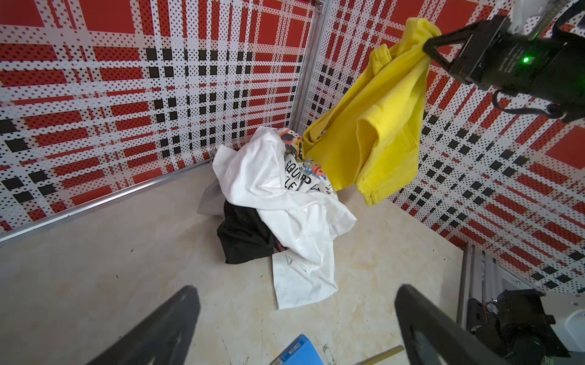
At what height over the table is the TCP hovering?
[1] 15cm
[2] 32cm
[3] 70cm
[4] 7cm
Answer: [2] 32cm
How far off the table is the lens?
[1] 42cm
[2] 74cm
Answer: [1] 42cm
